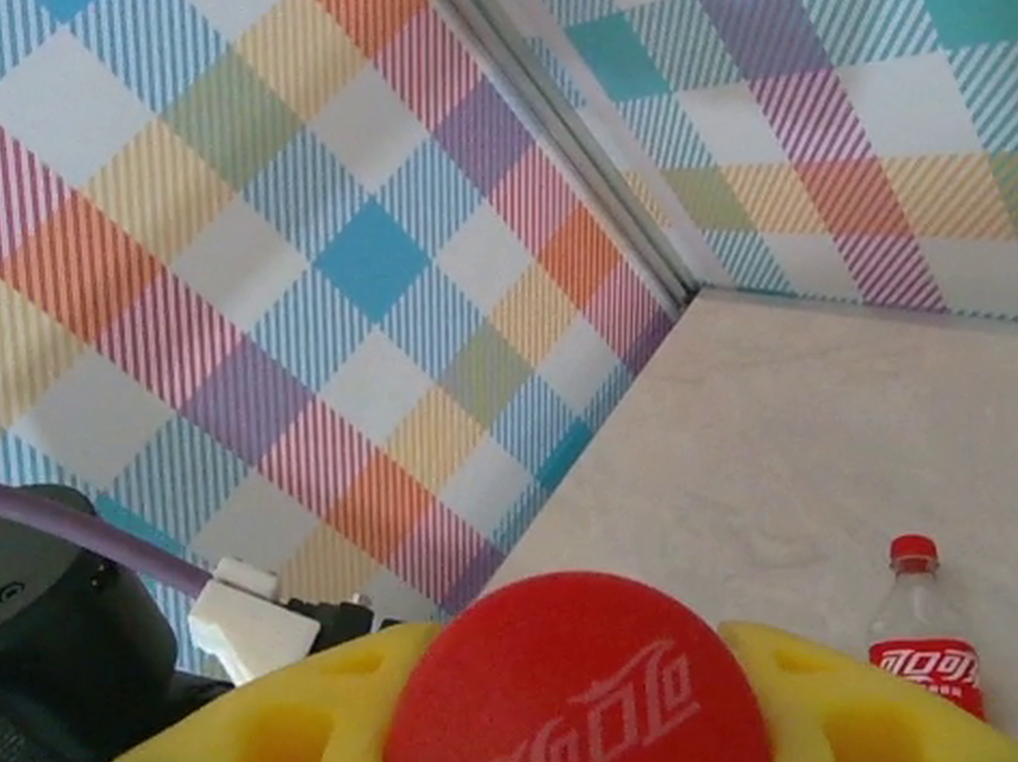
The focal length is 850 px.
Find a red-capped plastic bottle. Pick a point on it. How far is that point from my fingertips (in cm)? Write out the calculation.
Where the fingertips would meet: at (582, 679), depth: about 9.3 cm
Red-capped plastic bottle: at (920, 642), depth: about 51.3 cm
Forward = object depth - fingertip depth = 51.3 - 9.3 = 42.0 cm
Right of the fingertips: about 21.3 cm
Down from the fingertips: about 13.7 cm
Straight-line distance = sqrt(forward^2 + right^2 + down^2) = sqrt(42.0^2 + 21.3^2 + 13.7^2) = 49.0 cm
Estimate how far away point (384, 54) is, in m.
0.785
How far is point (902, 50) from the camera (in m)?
0.575
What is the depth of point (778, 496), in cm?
72.2
